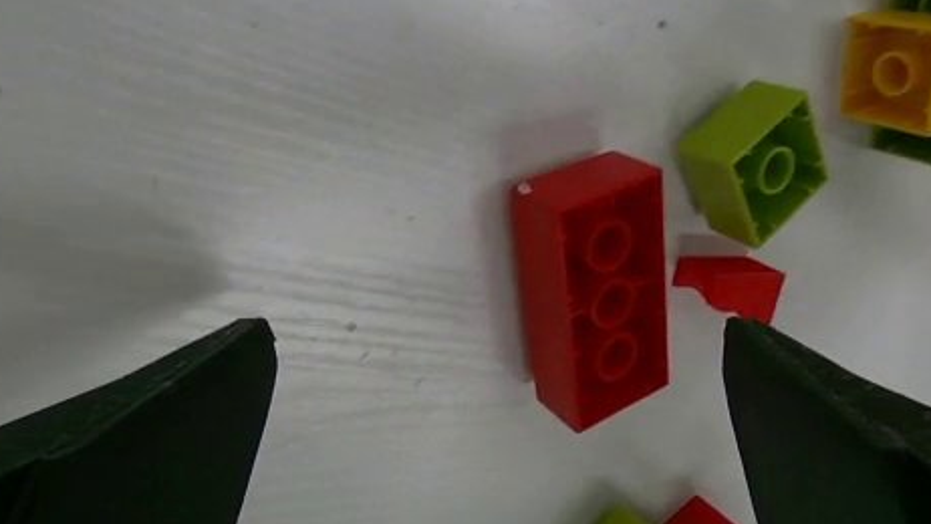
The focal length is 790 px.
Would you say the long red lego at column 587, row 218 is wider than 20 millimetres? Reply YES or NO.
YES.

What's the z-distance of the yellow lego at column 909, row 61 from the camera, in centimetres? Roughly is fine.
23 centimetres.

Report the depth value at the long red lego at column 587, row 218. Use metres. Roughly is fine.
0.18 metres.

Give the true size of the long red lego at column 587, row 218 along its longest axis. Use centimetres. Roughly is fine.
7 centimetres.

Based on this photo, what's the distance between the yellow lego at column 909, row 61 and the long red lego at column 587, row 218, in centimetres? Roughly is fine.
12 centimetres.

